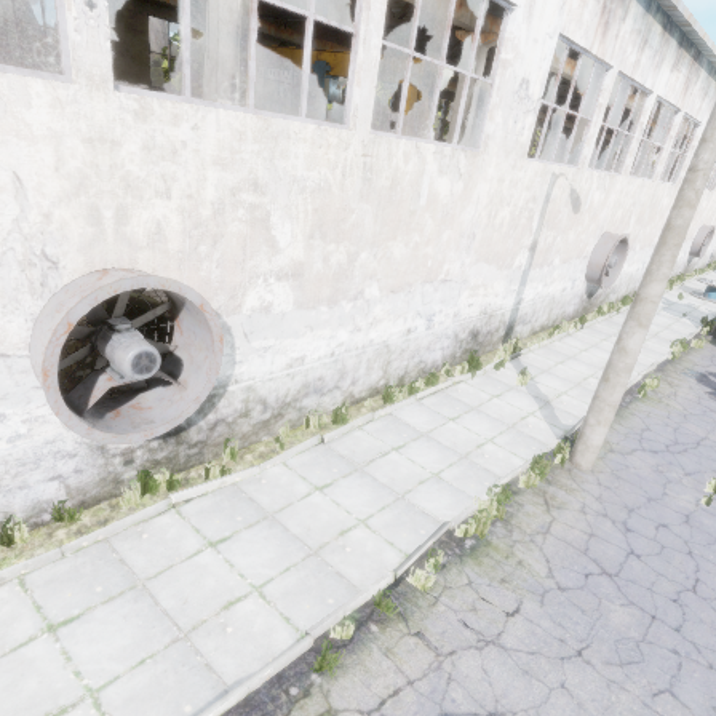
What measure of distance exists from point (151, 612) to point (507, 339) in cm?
1291

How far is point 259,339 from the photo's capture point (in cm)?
867

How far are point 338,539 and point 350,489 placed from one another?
121 centimetres

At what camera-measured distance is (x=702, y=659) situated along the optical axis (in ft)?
20.5

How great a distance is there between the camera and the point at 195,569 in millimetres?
6721

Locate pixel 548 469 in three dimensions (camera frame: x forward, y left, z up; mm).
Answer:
(9771, -3804, -2213)

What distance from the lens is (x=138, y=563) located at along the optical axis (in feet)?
22.0

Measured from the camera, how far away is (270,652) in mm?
5745

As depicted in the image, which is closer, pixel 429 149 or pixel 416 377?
pixel 429 149

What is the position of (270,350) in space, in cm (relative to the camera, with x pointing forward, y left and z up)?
(895, 147, 10)

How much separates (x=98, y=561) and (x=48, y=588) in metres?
0.59

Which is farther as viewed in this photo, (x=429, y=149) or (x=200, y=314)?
(x=429, y=149)

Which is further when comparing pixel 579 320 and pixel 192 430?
pixel 579 320

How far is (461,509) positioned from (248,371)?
14.0ft

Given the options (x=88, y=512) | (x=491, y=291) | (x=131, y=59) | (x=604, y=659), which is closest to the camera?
(x=604, y=659)

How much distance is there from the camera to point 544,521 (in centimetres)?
845

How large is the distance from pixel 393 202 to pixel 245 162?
3340 millimetres

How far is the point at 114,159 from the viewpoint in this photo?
615cm

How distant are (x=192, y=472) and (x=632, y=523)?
7.73m

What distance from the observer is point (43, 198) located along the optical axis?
5.80 meters

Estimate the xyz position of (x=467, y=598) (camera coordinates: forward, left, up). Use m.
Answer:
(6.76, -1.52, -3.33)

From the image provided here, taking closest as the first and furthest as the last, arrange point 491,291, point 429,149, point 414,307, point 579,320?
point 429,149, point 414,307, point 491,291, point 579,320

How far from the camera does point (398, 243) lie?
10371 millimetres
